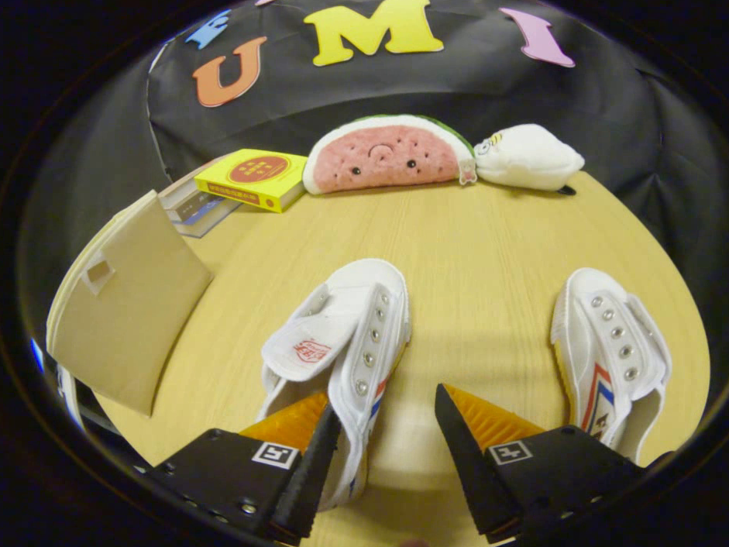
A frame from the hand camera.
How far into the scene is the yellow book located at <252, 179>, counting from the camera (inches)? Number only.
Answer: 17.1
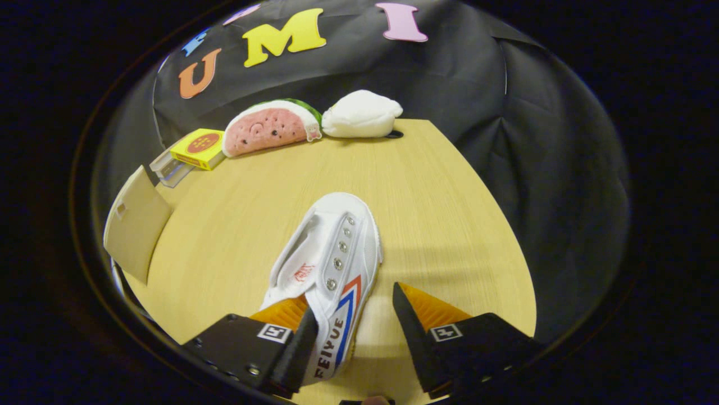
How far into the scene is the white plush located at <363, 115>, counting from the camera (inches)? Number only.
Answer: 13.5
